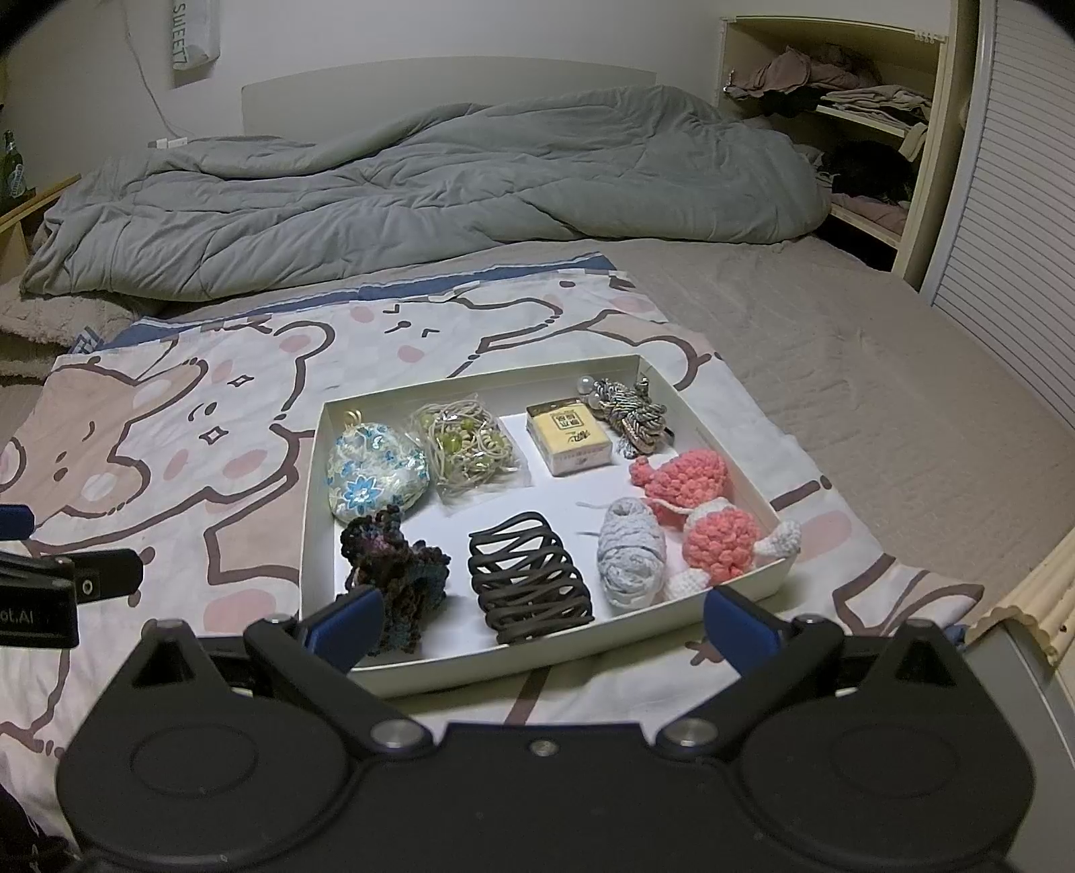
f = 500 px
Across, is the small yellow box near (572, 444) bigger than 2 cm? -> yes
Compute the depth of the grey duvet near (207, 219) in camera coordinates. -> approx. 27.4 in
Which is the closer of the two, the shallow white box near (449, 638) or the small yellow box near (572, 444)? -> the shallow white box
